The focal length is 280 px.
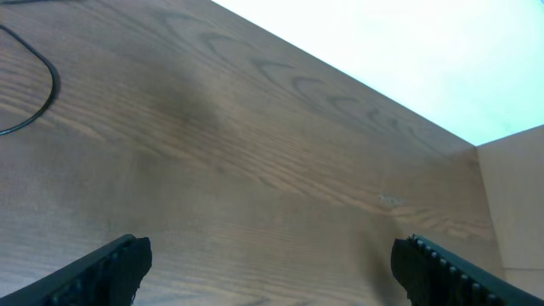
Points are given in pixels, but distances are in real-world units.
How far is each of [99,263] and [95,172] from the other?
1.133 ft

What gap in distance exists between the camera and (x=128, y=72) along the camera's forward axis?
1.391 ft

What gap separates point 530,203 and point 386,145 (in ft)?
1.66

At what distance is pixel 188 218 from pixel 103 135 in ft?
0.54

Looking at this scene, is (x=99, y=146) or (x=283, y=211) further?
(x=283, y=211)

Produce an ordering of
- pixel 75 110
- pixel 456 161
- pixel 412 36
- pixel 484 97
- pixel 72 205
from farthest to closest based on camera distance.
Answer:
pixel 456 161 → pixel 484 97 → pixel 412 36 → pixel 75 110 → pixel 72 205

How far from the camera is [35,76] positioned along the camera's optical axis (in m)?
0.36

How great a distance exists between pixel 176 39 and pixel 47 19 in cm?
17.9

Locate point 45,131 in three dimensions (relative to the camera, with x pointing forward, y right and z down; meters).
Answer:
(0.346, -0.289, -0.028)

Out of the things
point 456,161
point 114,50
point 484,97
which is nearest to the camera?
point 114,50

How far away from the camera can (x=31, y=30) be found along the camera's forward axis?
1.226 feet

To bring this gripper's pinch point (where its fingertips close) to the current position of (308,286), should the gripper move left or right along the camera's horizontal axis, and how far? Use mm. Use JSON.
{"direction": "right", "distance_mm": 60}

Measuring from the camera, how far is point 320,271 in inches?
19.30

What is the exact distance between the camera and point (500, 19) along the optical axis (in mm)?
548

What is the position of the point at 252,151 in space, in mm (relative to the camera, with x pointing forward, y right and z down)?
(495, -38, -3)

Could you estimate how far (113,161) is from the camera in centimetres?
37.6

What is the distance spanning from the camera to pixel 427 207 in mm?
718

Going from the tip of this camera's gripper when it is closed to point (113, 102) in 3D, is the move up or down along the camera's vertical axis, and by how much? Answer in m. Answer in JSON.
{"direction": "up", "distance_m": 0.108}

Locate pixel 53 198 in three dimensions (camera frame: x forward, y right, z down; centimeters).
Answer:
(32.9, -26.5, 5.4)

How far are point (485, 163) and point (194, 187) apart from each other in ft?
3.27

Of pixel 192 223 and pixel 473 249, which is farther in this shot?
pixel 473 249

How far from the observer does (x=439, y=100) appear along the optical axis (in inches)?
30.72

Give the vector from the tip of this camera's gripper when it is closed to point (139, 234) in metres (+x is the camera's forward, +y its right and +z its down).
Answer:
(0.269, -0.177, 0.073)

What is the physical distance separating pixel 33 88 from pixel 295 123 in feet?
1.36

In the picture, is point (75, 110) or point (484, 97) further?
point (484, 97)

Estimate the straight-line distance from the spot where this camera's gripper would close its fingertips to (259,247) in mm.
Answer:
371

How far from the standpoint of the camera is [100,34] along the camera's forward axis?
1.378ft
